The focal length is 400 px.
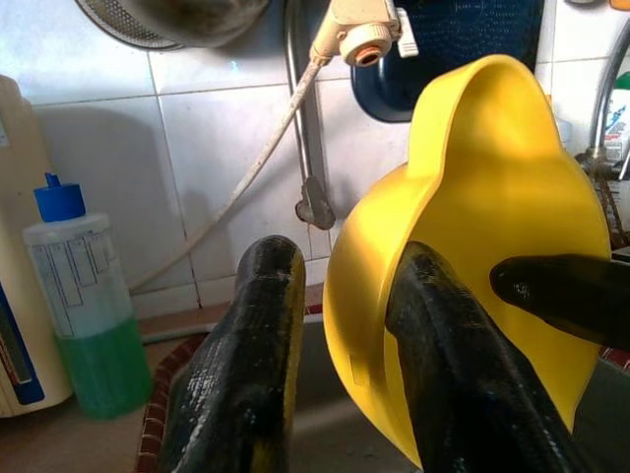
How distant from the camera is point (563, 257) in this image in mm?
156

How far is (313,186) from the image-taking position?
18.98 inches

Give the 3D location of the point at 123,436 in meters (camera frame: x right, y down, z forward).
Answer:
(-0.158, 0.162, 0.323)

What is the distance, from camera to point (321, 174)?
0.539m

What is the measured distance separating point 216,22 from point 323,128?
19.9 cm

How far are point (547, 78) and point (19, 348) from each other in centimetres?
73.7

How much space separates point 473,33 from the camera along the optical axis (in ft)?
1.669

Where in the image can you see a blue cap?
(61, 202)

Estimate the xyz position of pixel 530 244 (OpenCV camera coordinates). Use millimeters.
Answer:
(92, 2, 167)

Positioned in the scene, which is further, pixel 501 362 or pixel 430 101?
pixel 430 101

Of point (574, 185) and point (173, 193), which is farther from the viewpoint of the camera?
point (173, 193)

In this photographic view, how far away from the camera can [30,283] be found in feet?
0.997

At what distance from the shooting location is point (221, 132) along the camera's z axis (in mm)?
495

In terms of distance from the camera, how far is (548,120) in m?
0.129

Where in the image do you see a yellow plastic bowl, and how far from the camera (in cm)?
(492, 247), 17.4 cm

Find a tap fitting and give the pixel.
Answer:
[359,30]

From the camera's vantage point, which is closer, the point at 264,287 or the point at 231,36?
the point at 264,287

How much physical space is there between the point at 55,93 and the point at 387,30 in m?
0.369

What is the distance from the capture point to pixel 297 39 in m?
0.466

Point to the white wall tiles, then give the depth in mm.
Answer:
(148, 148), 475 mm

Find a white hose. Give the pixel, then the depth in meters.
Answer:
(242, 186), 0.490 meters

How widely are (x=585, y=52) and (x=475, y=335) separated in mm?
731
